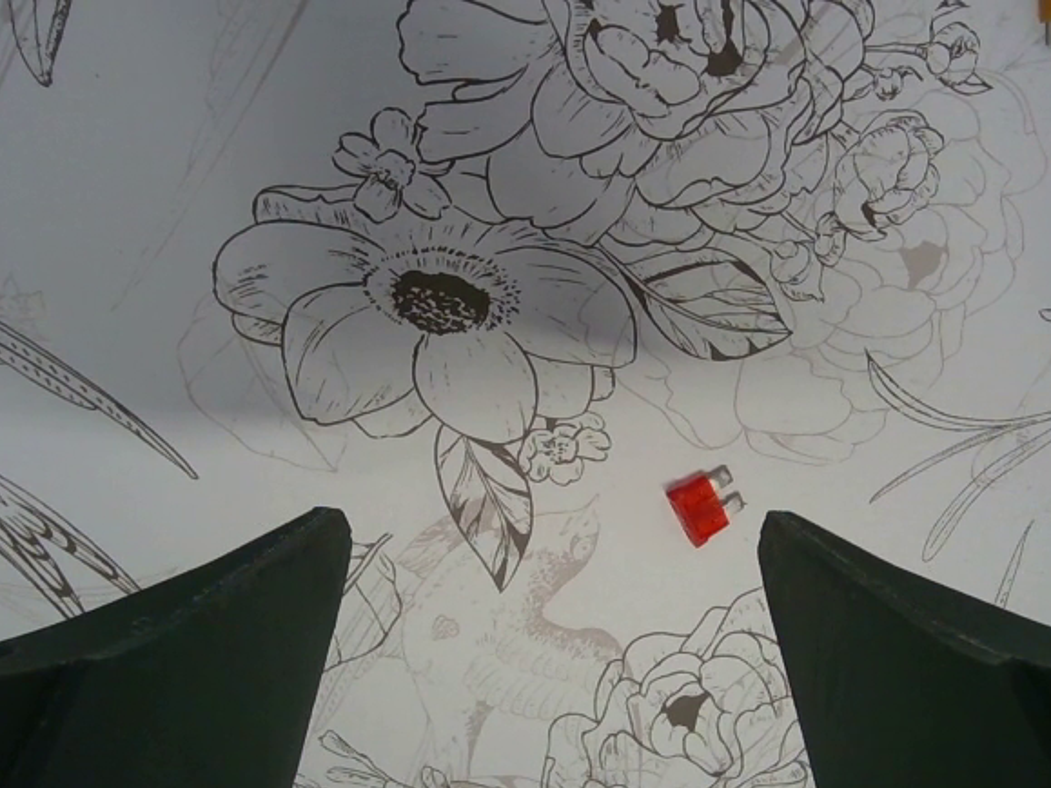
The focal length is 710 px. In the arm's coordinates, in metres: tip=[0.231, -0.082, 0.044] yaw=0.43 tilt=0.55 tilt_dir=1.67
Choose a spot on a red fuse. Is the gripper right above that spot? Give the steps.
Red fuse: pixel (701, 509)
Going straight down, the gripper lands at: (504, 451)
Gap right in the picture ~ 0.055 m
Gap up in the picture ~ -0.021 m
Picture right, in the arm's axes = (cos(yaw), sin(yaw)) = (cos(0.43), sin(0.43)) = (0.909, 0.417)
Picture up, in the arm's axes = (-sin(yaw), cos(yaw)) = (-0.417, 0.909)
Move = gap right * picture right + gap up * picture up = 0.055 * (0.909, 0.417) + (-0.021) * (-0.417, 0.909) = (0.059, 0.004) m
Target = tip + move = (0.231, -0.082) + (0.059, 0.004) = (0.290, -0.078) m
Distance to move = sqrt(0.059**2 + 0.004**2) = 0.059 m
Lined up (within 0.02 m)? 0.059 >= 0.02, so no
